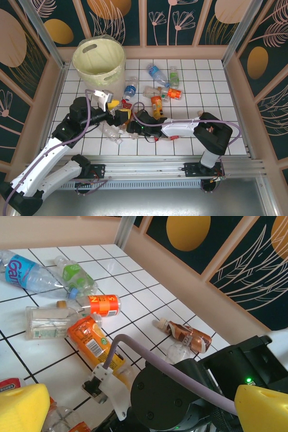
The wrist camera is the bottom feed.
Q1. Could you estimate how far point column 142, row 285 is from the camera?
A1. approx. 73.4 centimetres

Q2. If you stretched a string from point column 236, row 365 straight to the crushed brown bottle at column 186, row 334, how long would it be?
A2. approx. 35.6 centimetres

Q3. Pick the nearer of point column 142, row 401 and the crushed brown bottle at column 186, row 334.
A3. point column 142, row 401

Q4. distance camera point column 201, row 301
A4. approx. 79.5 centimetres

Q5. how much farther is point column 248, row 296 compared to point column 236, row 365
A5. approx. 48.3 centimetres

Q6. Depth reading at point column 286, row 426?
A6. approx. 6.4 centimetres

